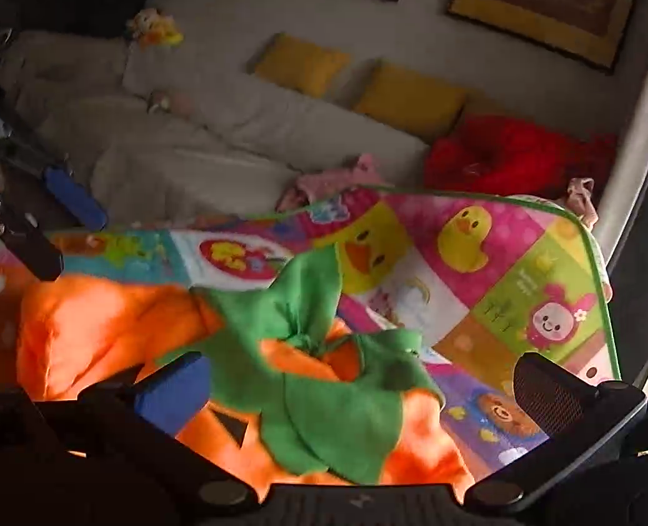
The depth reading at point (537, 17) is 1.37 m.
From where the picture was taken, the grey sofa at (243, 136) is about 1.78 m away.
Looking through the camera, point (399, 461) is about 0.33 m away.
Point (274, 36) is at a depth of 1.95 m.
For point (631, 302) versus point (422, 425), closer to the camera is point (422, 425).
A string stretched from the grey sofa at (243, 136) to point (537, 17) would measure 1.21 m.
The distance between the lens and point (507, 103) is 1.48 m.
